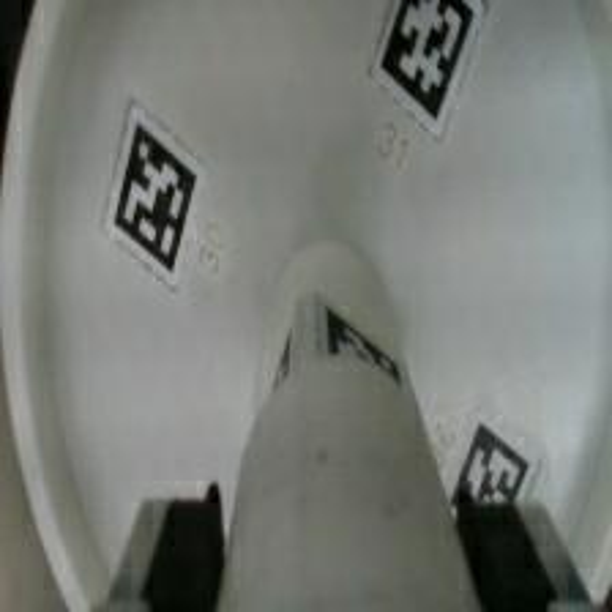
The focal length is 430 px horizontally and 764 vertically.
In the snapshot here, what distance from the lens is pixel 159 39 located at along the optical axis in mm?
127

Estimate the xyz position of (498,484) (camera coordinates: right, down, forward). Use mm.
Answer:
(64, 35, 148)

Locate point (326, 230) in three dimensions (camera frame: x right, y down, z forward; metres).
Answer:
(0.005, -0.012, 0.135)

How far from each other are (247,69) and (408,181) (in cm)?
5.2

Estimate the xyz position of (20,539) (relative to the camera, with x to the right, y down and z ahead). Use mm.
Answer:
(-97, 45, 144)

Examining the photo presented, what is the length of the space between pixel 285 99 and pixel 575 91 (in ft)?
0.280

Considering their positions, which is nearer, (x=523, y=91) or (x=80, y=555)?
(x=523, y=91)

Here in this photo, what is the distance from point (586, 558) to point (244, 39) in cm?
14.5

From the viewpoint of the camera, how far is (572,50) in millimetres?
125

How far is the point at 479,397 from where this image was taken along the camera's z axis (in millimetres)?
143

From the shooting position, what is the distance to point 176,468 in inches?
5.87

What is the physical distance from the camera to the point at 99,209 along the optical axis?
0.442 ft

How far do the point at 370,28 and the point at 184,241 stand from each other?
68 mm

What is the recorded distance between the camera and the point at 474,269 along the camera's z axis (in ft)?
0.447

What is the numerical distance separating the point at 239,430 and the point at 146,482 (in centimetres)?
3.4

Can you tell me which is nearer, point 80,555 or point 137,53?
point 137,53

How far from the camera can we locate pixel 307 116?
0.425 ft

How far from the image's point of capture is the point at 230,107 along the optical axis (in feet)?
0.426

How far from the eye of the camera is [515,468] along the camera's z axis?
0.147 metres

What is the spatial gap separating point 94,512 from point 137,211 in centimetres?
6.3

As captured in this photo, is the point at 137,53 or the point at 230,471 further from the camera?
the point at 230,471
